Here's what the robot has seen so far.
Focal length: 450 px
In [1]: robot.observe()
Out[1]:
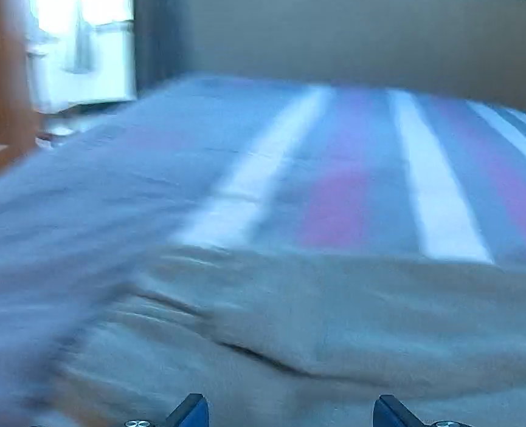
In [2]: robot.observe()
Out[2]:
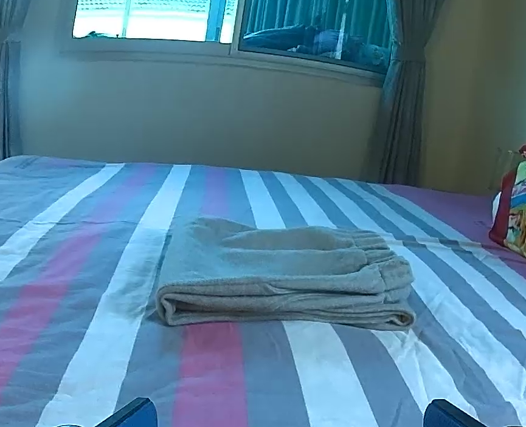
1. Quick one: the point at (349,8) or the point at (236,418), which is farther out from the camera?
point at (349,8)
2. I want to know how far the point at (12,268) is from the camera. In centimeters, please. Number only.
52.4
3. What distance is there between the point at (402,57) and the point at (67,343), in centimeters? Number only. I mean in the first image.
165.2
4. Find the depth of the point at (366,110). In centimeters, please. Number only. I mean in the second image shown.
213.5
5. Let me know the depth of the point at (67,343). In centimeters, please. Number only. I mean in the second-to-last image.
22.8
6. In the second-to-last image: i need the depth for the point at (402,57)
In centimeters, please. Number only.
159.3
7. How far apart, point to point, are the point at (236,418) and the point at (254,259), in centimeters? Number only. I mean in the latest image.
29.3
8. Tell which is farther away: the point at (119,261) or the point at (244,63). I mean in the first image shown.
point at (244,63)
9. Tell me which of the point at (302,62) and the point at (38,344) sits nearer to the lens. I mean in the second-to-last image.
point at (38,344)
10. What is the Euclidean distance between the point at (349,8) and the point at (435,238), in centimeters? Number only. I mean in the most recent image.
179.6
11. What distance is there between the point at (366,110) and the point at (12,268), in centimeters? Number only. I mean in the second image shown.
190.1
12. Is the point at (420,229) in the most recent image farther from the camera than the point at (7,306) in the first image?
Yes.
